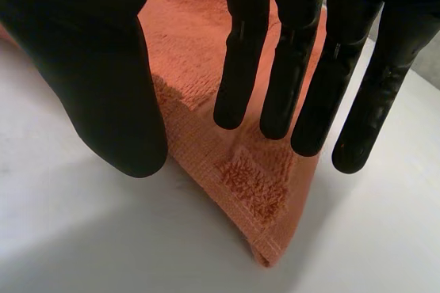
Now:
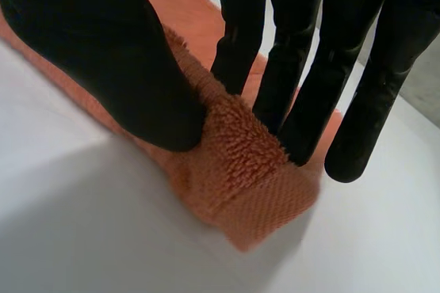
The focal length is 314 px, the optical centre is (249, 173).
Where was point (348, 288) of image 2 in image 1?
out of view
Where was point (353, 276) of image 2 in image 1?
out of view
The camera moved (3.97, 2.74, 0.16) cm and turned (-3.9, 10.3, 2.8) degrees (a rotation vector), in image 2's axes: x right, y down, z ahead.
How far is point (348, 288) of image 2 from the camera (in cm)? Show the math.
In image 1: out of view, so can't triangulate
Estimated depth ≈ 14.4 cm
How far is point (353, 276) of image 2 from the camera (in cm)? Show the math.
In image 1: out of view, so can't triangulate
Estimated depth ≈ 15.1 cm
